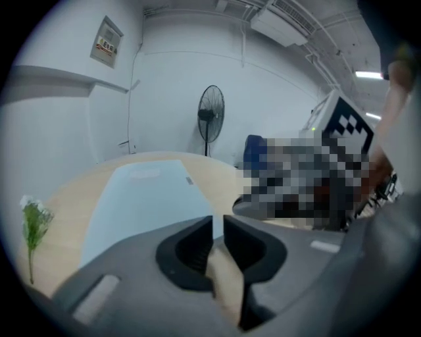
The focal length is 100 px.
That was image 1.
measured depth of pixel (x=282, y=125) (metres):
1.8
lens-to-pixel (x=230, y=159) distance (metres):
1.9
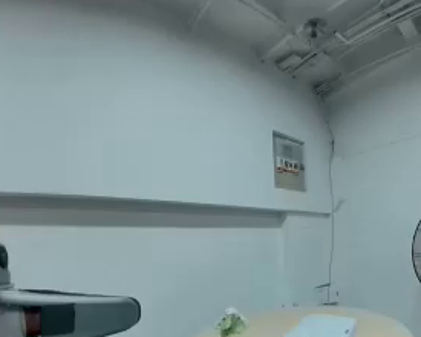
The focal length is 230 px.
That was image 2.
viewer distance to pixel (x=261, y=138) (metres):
2.0
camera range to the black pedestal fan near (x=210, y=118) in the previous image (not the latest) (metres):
1.3
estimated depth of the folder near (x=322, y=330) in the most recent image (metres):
0.7
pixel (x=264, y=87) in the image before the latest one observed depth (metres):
1.4
